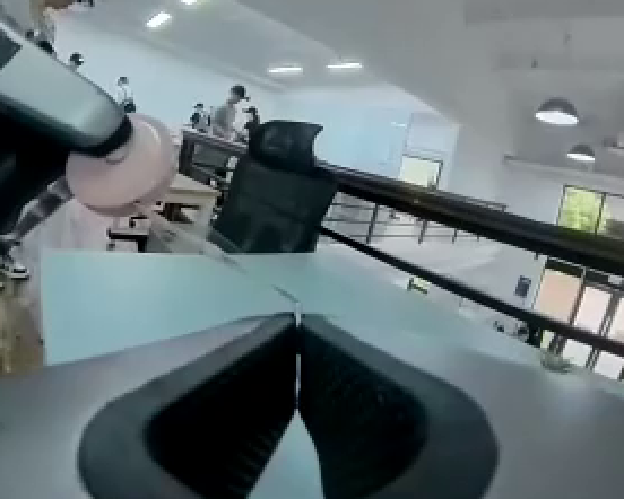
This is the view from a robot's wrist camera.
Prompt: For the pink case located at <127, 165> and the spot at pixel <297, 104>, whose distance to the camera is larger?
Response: spot at pixel <297, 104>

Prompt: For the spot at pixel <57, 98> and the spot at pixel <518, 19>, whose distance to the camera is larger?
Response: spot at pixel <518, 19>

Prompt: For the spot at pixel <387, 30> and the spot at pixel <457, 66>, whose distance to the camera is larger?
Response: spot at pixel <457, 66>

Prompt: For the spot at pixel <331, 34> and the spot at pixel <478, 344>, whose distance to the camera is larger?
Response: spot at pixel <331, 34>

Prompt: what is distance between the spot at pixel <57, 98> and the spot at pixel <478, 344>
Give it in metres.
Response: 0.78

